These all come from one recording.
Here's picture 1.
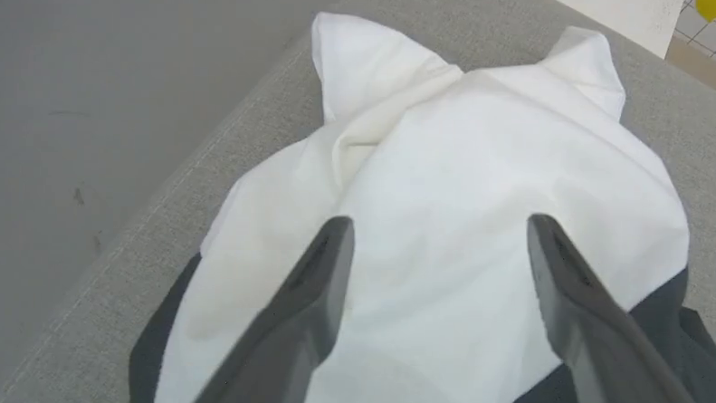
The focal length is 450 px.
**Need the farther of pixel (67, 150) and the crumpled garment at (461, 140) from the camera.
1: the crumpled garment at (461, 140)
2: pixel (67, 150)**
2

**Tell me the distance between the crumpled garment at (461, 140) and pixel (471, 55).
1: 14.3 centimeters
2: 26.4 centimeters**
1

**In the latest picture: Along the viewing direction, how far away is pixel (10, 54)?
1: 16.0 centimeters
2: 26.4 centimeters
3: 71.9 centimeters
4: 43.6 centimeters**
3

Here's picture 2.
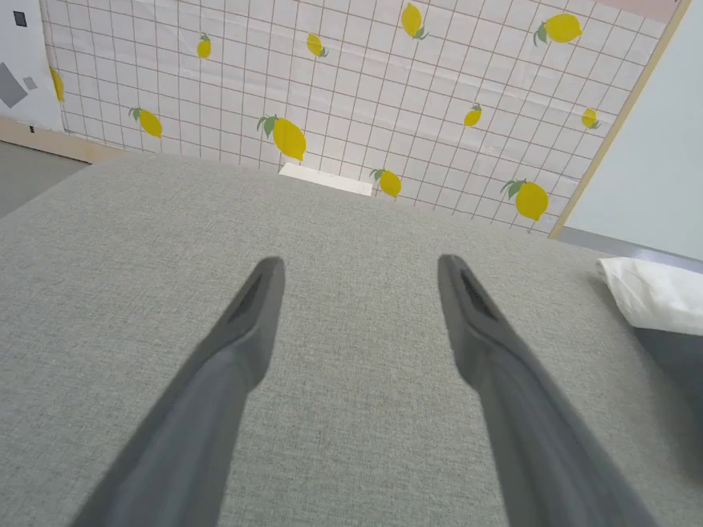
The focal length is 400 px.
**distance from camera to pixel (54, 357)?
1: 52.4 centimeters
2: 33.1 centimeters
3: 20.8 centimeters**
3

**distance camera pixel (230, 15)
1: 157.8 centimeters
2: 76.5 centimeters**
2

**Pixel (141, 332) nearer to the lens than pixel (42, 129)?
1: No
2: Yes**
2

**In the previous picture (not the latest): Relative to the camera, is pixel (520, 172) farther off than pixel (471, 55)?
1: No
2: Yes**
1

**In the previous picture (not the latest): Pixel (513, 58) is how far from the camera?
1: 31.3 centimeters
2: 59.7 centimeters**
1

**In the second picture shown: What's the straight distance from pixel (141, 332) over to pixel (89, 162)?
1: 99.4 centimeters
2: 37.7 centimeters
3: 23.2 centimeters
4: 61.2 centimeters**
1

